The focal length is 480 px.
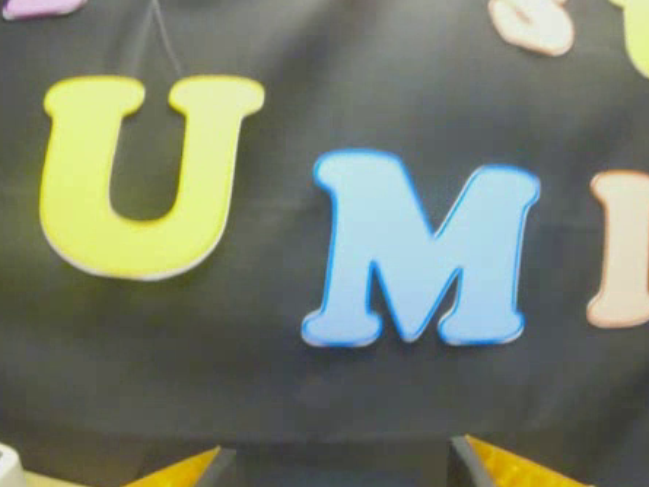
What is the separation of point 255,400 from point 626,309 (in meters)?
0.55

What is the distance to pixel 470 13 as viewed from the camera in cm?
54.6

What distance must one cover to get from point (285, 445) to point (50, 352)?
0.35 metres

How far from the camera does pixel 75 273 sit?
0.54m

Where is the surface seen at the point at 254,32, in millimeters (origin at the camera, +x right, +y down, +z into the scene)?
(-92, -311, 546)

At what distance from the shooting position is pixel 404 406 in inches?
22.60

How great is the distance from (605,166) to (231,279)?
1.764ft

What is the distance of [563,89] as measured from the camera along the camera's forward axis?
1.834ft

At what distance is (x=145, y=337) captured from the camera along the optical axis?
0.55m

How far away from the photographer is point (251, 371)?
56.0cm

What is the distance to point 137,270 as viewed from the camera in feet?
1.79

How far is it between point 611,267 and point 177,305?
23.38 inches

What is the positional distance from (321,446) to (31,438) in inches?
17.93

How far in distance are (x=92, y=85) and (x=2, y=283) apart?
332 millimetres

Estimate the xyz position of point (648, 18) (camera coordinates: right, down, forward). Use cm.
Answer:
(50.3, -40.2, 51.7)

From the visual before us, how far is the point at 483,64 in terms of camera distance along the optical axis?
1.814ft

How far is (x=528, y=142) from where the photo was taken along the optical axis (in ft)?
1.86

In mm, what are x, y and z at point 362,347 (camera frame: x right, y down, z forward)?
(47, 147, 566)
